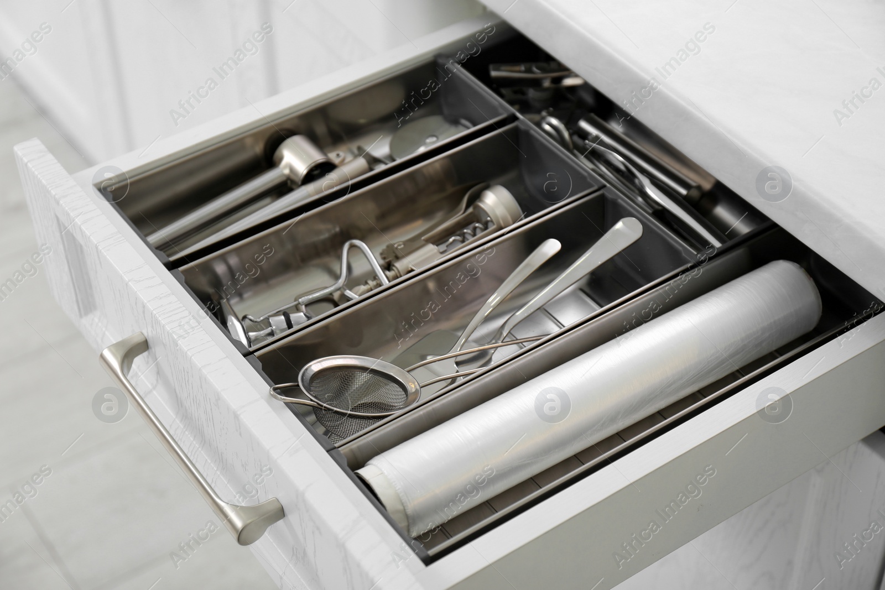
1. For the wire strainer mesh and the drawer organizer tray at column 385, row 226, whose distance to the camera is larger? Reply in plain English.
The drawer organizer tray is the farther one.
2. Along the viewing direction, how far away is point column 565, row 248? Reply in plain English.
The camera is 79.7 cm from point column 565, row 248.
3. Does the stainless steel compartment at column 605, row 330 lie beyond 34 cm of the camera? Answer yes or no.
Yes.
4. Would you say the roll of plastic wrap at column 591, row 398 sits under 100 cm away from the camera? Answer yes or no.
Yes.
5. At what distance from the camera does the metal drawer handle at column 225, row 510 appear? Reply in plain English.
Approximately 61.9 cm.
